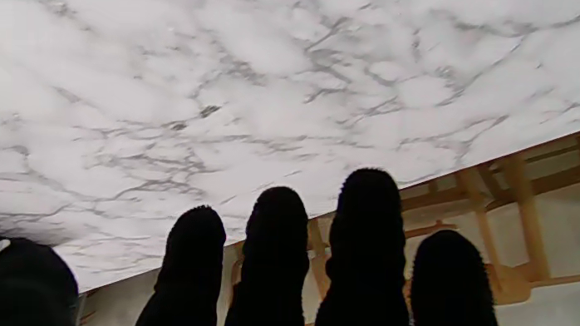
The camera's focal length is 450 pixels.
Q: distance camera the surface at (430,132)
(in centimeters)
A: 37.5 centimeters
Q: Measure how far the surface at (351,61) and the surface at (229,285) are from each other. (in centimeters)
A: 53.7 centimeters
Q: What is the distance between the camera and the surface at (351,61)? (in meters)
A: 0.263 meters
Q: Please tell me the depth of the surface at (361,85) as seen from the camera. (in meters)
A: 0.288 meters
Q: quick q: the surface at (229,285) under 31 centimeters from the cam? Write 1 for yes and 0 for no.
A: 0
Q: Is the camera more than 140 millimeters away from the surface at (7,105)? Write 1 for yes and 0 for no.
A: 1
